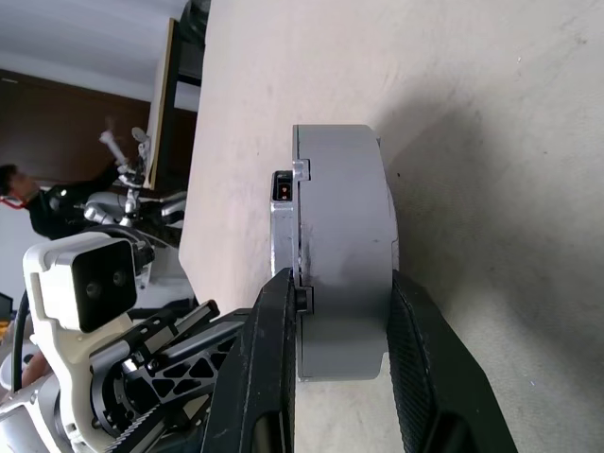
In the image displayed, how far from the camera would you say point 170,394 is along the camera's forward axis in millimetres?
160

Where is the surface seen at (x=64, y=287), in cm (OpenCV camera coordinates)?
(-10.3, 2.7, 15.9)

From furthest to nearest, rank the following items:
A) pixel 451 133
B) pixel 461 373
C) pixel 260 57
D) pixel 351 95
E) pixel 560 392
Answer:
pixel 260 57 > pixel 351 95 > pixel 451 133 > pixel 560 392 > pixel 461 373

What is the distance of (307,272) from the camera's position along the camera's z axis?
0.297 feet

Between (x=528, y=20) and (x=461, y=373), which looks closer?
(x=461, y=373)

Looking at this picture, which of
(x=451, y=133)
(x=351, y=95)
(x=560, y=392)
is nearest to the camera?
(x=560, y=392)

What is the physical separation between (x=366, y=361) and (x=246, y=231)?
273 mm

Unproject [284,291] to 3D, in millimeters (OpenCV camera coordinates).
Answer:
(-4, 14, 82)

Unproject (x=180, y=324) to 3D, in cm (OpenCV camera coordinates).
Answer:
(-6.1, 4.9, 18.5)

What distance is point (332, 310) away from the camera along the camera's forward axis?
3.62 inches

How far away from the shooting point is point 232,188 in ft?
1.366

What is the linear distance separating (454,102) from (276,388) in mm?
118

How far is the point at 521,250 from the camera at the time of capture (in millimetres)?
104

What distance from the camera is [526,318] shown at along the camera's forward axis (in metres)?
0.101

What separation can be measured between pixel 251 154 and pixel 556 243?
0.296m

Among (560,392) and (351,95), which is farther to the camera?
(351,95)

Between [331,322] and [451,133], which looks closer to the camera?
[331,322]

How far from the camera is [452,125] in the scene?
135 mm

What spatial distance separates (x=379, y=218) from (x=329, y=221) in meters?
0.012

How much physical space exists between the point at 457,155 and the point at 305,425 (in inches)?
6.51

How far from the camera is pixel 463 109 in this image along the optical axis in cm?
13.1

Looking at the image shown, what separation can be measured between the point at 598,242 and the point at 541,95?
4.4 centimetres

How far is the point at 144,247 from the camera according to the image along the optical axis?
0.211 metres
